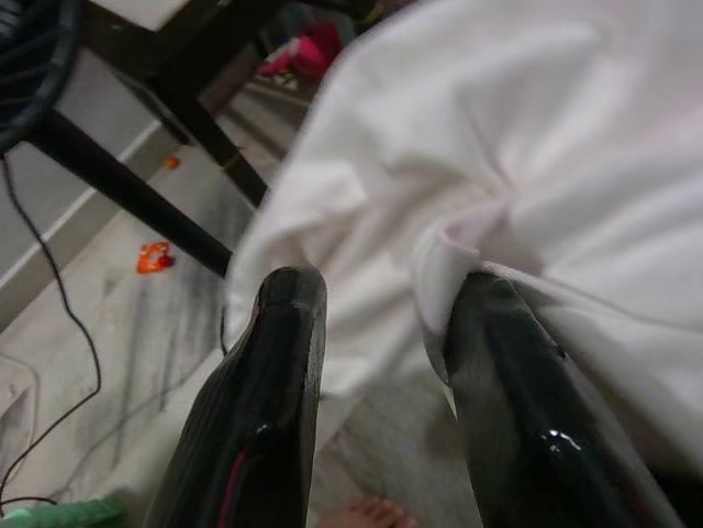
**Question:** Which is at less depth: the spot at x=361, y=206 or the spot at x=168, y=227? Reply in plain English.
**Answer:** That would be the spot at x=361, y=206.

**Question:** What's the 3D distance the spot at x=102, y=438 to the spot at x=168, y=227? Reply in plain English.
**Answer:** About 58.1 cm.

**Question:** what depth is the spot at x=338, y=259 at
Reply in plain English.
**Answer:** That's 12.6 cm.

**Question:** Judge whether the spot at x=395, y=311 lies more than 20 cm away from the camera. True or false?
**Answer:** False

